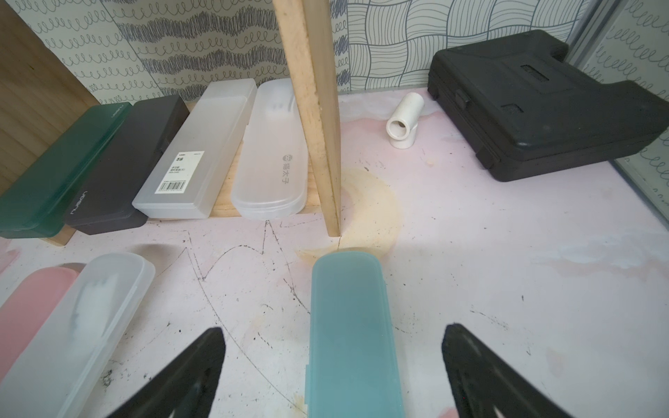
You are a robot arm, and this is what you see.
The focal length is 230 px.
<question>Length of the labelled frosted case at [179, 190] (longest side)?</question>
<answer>21.2 cm</answer>
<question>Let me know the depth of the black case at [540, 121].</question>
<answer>26.8 cm</answer>
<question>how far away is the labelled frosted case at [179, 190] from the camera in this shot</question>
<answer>23.1 cm</answer>
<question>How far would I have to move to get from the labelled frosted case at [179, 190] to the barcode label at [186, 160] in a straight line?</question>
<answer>4.1 cm</answer>
